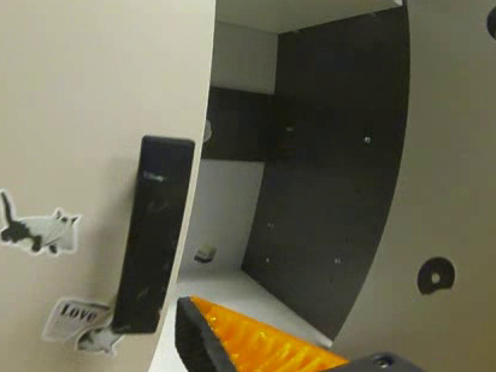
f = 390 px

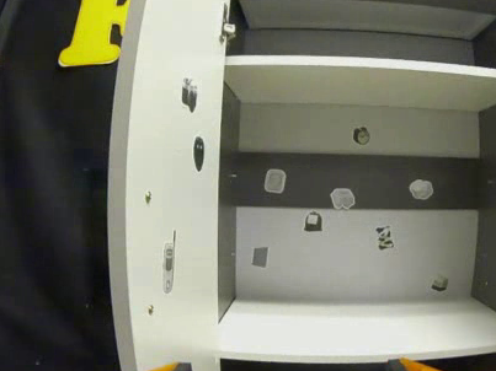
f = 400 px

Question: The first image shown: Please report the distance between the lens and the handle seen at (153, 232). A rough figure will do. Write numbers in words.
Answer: Twenty-one centimetres.

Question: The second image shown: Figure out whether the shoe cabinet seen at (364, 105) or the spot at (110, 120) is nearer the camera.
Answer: The shoe cabinet seen at (364, 105).

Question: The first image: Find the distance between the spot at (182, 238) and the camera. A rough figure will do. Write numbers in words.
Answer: Twenty-five centimetres.

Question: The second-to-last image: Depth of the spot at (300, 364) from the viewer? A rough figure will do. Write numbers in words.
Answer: Eleven centimetres.

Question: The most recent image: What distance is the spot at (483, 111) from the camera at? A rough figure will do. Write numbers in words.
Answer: Sixty-nine centimetres.

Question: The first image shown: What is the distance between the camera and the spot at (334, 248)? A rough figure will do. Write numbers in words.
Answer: Forty-nine centimetres.

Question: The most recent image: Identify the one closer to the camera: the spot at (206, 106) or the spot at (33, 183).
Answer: The spot at (206, 106).

